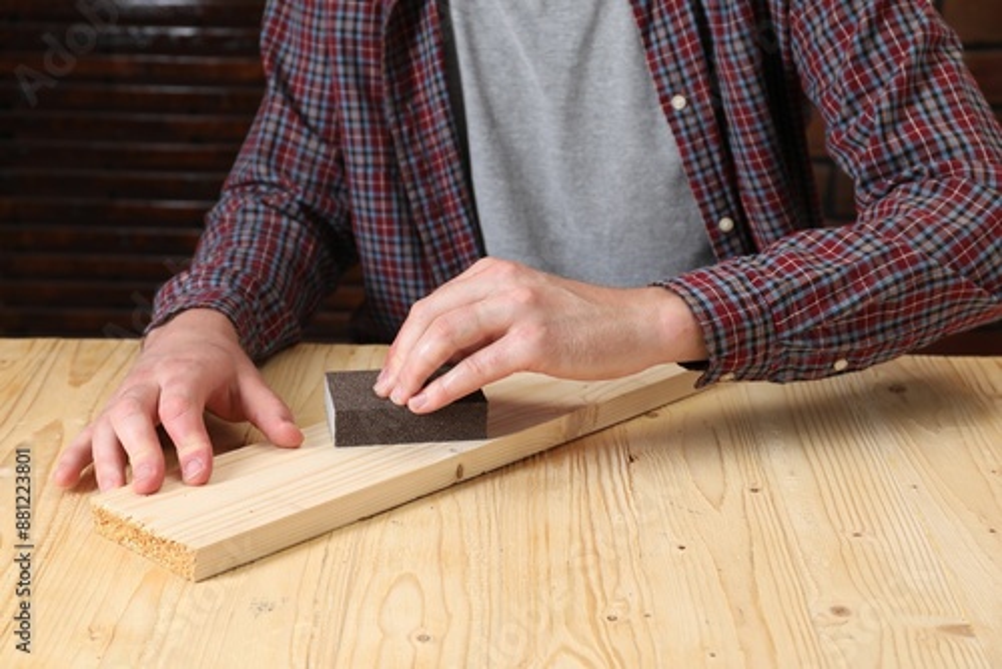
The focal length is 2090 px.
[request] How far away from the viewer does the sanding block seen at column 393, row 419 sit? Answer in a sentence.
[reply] The sanding block seen at column 393, row 419 sits about 1.33 meters away.
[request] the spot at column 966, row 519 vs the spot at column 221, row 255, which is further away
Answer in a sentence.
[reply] That would be the spot at column 221, row 255.
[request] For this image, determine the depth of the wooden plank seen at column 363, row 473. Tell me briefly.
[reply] Estimated at 1.28 meters.
